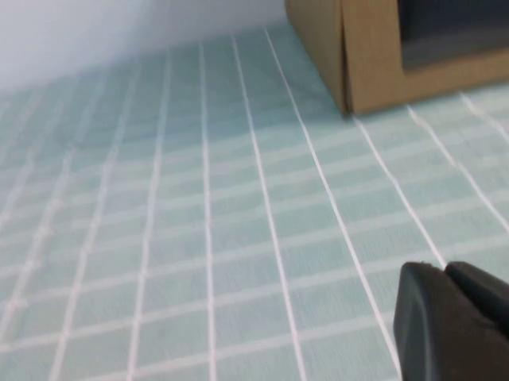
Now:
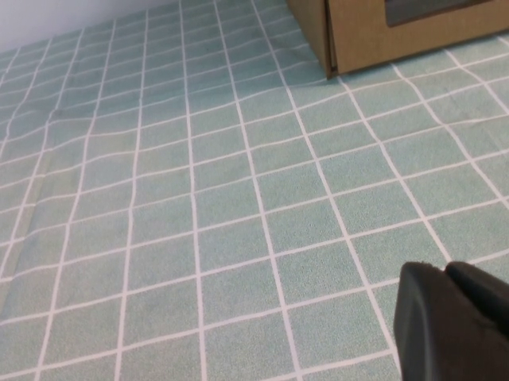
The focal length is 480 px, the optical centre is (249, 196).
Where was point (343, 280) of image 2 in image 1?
[356, 313]
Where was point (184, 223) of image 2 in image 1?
[198, 252]
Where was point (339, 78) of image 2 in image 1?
[354, 118]
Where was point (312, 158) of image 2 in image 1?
[326, 192]
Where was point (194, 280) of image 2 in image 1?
[206, 309]
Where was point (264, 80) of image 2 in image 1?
[280, 117]
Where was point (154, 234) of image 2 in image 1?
[168, 261]
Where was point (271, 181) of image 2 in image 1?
[285, 213]
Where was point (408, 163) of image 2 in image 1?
[422, 200]
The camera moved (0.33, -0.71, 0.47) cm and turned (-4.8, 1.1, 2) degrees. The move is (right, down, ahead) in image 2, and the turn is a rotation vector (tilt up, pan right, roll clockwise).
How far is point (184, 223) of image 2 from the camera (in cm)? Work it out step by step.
Match in image 1: (198, 252)
Lens distortion: small
Without the rotation = (198, 252) rotated by (4.8, -1.1, -2) degrees = (190, 214)
Parallax in y = 214 - 223 = -9 px, too small to triangulate
Depth by eye: about 32.7 cm
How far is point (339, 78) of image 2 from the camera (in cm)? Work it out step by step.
Match in image 1: (354, 118)
Lens distortion: small
Without the rotation = (354, 118) rotated by (4.8, -1.1, -2) degrees = (343, 73)
Parallax in y = 73 - 78 = -5 px, too small to triangulate
Depth by eye: about 41.9 cm
